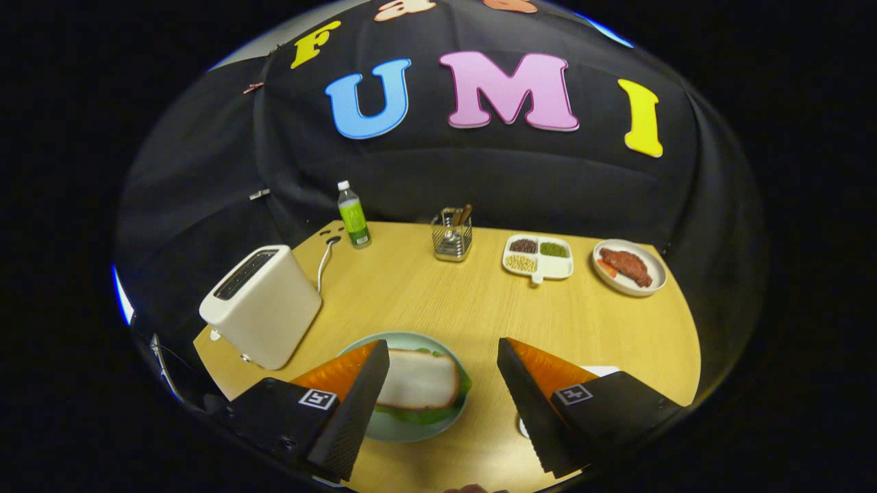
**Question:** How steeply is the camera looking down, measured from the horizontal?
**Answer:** 33 deg

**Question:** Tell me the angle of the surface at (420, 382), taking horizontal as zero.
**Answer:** 4 deg

